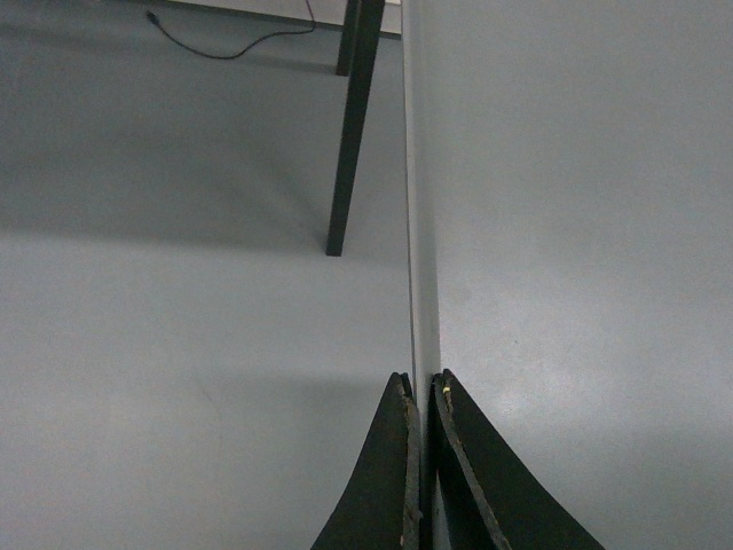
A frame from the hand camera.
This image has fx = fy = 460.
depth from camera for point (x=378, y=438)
~76 millimetres
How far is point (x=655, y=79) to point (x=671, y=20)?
~30 millimetres
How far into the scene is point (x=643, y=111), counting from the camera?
~139 millimetres
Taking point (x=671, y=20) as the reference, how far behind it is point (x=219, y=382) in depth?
~776 millimetres
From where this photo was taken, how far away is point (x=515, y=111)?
~131 millimetres
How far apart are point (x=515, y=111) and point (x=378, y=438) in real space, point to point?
~100 millimetres
